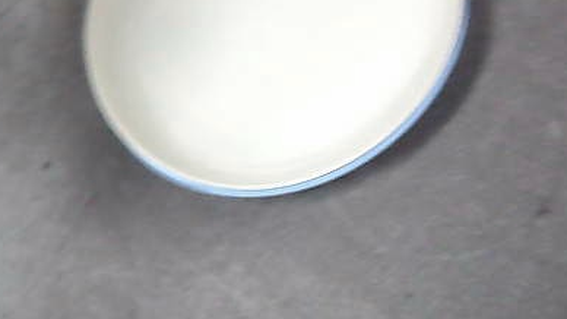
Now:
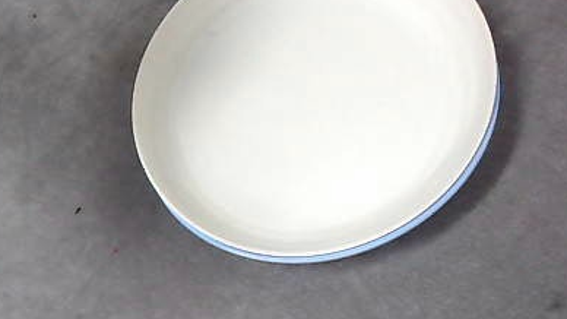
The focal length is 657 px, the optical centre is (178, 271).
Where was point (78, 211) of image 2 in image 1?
[46, 167]
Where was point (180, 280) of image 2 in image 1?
[158, 226]
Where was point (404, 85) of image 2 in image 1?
out of view
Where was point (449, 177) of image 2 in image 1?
[423, 88]
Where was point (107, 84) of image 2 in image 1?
[62, 29]
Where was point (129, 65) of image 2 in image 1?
[81, 6]
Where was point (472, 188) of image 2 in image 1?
[449, 97]
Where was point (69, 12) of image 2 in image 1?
out of view
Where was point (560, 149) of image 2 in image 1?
[537, 47]
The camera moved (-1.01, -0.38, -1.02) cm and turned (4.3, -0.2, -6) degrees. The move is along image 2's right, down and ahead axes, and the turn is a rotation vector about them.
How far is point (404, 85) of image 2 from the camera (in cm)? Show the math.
In image 1: out of view, so can't triangulate
Estimated depth ≈ 37.5 cm
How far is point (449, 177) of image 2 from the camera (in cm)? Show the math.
In image 1: (423, 88)
Lens distortion: small
Corrected for the turn = (423, 88) rotated by (-4.3, 0.2, 6) degrees = (437, 166)
Parallax in x = 437 − 449 = -12 px
Pixels from centre = 437 − 178 = 259 px
Depth = (focal length × move right − pixels from centre × move ahead) ÷ parallax = (657 × (-1.01) − 259 × (-1.02)) ÷ (-12) = (-663.57 − (-264.18)) ÷ (-12) = -399.39 ÷ (-12) = 33.3 cm
